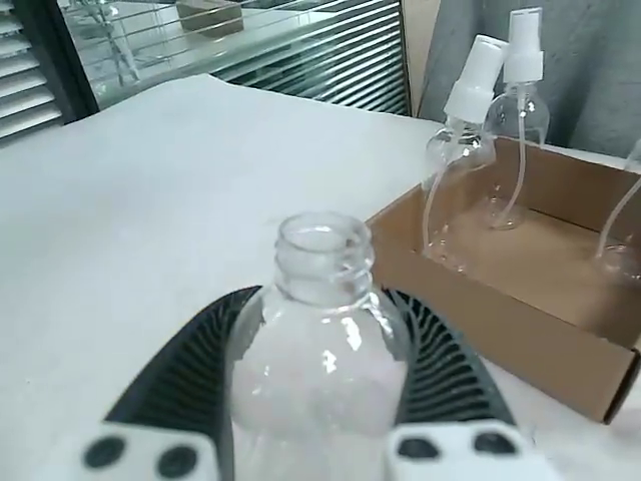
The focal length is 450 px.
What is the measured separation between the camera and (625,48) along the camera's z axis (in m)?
0.437

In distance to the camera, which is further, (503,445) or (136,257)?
(136,257)

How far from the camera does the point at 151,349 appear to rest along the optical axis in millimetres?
303

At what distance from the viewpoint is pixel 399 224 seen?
1.063 ft

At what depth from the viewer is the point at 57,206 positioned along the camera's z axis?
0.462 m

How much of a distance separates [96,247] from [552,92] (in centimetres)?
50.1

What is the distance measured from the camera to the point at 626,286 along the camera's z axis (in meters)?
0.321

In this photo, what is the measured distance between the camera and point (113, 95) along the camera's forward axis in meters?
0.763

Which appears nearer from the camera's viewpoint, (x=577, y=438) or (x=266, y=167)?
(x=577, y=438)

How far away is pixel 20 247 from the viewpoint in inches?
16.09

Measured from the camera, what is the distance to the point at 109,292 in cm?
35.0

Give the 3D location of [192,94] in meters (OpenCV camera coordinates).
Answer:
(-0.219, -0.236, 0.733)

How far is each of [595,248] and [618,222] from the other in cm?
2.5

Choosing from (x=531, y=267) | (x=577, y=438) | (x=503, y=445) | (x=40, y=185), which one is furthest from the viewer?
(x=40, y=185)

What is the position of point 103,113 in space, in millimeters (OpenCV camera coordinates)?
(-341, -193, 689)

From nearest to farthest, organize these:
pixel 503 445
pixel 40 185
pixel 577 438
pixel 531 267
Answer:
1. pixel 503 445
2. pixel 577 438
3. pixel 531 267
4. pixel 40 185

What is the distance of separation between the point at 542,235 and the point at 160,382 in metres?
0.356

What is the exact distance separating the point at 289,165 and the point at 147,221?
0.542ft

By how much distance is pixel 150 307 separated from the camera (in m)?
0.335

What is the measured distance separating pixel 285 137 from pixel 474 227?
28.0cm

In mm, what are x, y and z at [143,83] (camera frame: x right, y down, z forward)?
(-331, -281, 812)

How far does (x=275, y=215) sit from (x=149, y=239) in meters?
0.115

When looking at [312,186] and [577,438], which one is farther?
[312,186]
